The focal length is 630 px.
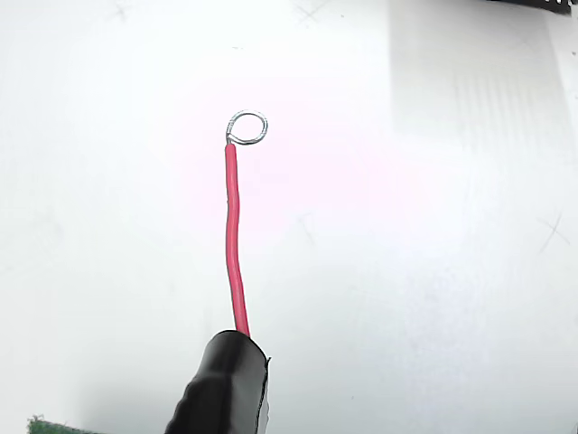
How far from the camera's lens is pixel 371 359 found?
0.759 ft

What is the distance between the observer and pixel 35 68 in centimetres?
30.7

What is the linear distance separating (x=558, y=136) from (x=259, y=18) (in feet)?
0.538

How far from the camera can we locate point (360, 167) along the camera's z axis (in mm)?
269

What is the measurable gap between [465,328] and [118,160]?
0.170 m

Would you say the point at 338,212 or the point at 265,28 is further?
the point at 265,28

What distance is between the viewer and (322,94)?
287 millimetres

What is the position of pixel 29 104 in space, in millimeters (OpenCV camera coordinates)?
(-147, -61, 296)

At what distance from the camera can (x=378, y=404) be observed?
22.3cm

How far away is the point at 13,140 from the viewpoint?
285 mm

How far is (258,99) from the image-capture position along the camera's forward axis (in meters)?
0.287

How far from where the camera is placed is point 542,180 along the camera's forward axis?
10.34 inches

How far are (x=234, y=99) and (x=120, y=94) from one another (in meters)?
0.060

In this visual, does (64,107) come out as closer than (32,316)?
No

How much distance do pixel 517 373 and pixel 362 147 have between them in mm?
119

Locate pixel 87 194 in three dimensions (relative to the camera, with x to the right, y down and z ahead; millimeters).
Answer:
(-100, -11, 269)

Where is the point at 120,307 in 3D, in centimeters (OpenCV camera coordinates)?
(-7.6, 3.6, 24.4)

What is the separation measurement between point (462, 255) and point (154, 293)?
0.127 metres

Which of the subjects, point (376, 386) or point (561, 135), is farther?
point (561, 135)

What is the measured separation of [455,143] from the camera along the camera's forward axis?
27.2 centimetres

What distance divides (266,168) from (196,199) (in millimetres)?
33
